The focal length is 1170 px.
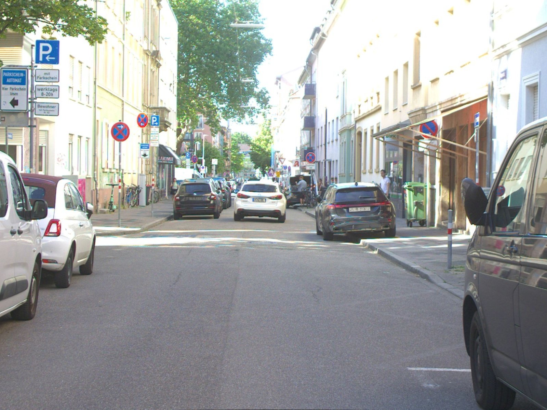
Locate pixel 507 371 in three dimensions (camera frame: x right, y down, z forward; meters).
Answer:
(1.44, 1.02, 7.23)

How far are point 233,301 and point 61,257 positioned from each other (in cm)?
254

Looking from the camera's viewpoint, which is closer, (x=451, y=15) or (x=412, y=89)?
(x=451, y=15)

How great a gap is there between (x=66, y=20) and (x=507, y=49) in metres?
12.1

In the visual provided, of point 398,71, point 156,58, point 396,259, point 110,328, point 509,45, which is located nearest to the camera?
point 110,328

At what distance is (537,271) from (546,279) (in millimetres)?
163

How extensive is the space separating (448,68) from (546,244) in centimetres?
3073

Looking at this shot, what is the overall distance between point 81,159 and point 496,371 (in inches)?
1343

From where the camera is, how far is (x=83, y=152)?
40.7 metres

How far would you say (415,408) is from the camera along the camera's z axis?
8.03 meters

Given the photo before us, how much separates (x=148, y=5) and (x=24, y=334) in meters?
51.5

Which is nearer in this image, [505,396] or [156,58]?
[505,396]

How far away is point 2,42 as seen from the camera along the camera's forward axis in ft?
110

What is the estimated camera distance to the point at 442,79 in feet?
118

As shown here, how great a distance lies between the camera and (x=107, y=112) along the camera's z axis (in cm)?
4568

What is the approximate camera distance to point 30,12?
29.9 meters

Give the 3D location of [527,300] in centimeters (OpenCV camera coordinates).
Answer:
(143, 53, 660)

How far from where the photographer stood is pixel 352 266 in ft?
68.3

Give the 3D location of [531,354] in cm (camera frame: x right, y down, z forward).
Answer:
(147, 85, 671)

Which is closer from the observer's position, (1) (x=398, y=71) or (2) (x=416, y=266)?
(2) (x=416, y=266)

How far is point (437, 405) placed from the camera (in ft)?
26.7

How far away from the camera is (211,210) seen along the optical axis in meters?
44.5

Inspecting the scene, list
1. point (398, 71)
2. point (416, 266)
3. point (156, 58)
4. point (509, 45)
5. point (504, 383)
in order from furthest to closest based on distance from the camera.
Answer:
point (156, 58) > point (398, 71) > point (509, 45) > point (416, 266) > point (504, 383)
